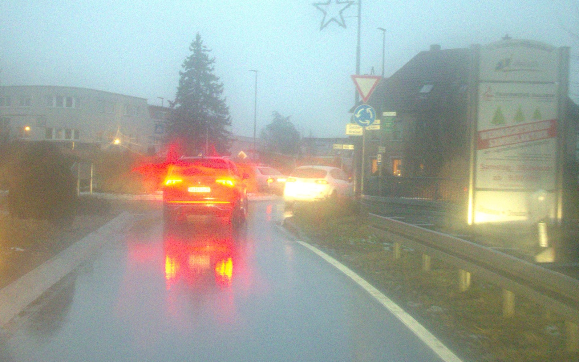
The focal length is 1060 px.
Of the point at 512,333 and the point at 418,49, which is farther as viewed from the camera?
the point at 418,49

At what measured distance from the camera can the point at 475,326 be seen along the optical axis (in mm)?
9948

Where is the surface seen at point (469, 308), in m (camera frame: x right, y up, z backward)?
(1.90, -1.33, -11.14)

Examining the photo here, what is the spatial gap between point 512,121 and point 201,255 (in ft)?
41.9

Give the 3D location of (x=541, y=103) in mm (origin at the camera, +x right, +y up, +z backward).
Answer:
(3048, 931, -12748)

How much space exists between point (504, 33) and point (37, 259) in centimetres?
702

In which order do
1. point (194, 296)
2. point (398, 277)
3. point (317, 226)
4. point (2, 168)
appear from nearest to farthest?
point (2, 168), point (398, 277), point (317, 226), point (194, 296)

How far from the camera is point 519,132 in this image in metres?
12.8

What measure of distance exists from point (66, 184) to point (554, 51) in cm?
1012

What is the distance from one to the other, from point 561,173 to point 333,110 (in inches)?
598

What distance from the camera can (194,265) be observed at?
79.9 feet

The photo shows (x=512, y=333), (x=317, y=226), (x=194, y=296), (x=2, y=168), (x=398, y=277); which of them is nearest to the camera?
(x=512, y=333)

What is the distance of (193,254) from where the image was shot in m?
24.4

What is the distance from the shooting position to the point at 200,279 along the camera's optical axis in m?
24.4

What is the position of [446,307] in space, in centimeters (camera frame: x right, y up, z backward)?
(165, -132, -1109)

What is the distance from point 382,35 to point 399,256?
39.0 ft

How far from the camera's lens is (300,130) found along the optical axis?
91.1 ft

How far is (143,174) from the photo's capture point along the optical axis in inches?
1465

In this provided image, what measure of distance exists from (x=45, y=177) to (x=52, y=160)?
1.22 feet

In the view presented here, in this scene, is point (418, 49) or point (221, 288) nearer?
point (221, 288)

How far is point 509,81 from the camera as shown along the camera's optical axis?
12796 millimetres

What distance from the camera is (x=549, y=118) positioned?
1273 centimetres

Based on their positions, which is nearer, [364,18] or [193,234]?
[193,234]
